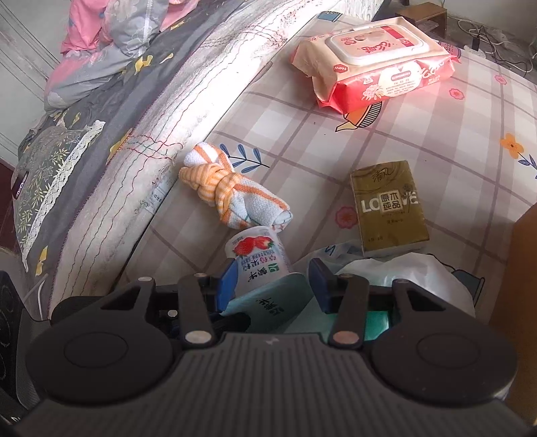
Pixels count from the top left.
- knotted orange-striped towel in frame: True.
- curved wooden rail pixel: Not found.
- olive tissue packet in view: True.
